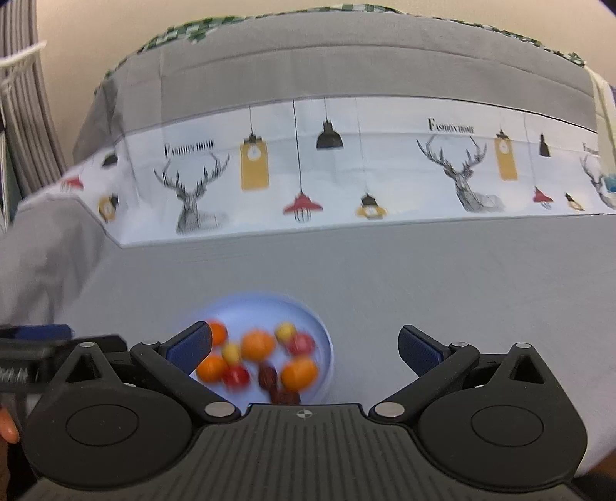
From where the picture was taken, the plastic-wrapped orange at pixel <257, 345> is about 307 millimetres away.
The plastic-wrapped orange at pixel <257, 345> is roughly 37 millimetres across.
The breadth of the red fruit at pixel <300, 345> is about 30 millimetres.
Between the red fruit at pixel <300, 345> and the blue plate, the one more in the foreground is the red fruit.
